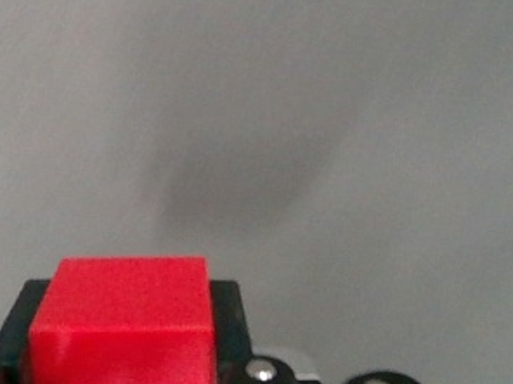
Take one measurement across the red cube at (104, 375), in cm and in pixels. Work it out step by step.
True span ≈ 3.3 cm
Opposite edges: (33, 375), (215, 375)
Span in pixels = 215 − 33 = 182 px
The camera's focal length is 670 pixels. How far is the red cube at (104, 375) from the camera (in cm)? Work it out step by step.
Distance = focal length × true span ÷ span in pixels = 670 × 3.3 ÷ 182 = 12.1 cm
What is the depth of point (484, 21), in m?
0.207
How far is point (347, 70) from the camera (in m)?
0.207
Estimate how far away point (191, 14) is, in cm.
20.2
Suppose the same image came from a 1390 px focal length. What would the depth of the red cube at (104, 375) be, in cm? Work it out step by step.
Distance = focal length × true span ÷ span in pixels = 1390 × 3.3 ÷ 182 = 25.2 cm
